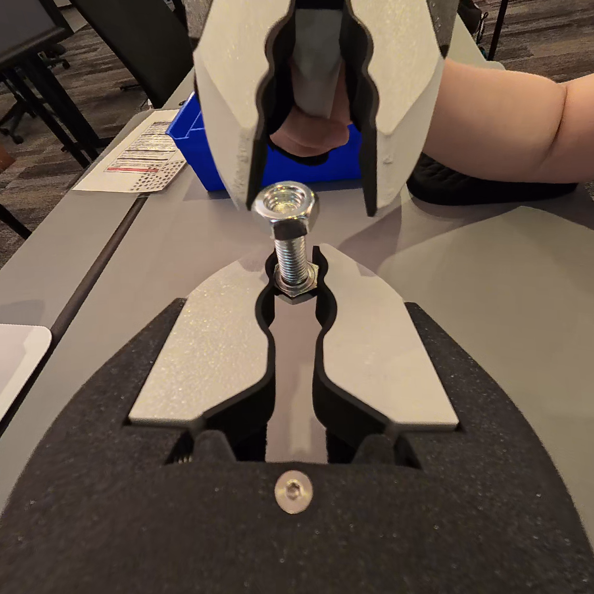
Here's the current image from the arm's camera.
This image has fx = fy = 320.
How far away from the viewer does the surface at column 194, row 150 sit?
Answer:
406 millimetres
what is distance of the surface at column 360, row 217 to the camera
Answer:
386 millimetres
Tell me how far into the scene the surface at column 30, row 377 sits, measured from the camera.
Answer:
349 millimetres
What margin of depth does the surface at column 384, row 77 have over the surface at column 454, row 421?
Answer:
23 millimetres
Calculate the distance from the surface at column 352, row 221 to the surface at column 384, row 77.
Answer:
299 millimetres
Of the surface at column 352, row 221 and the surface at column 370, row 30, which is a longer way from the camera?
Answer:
The surface at column 352, row 221
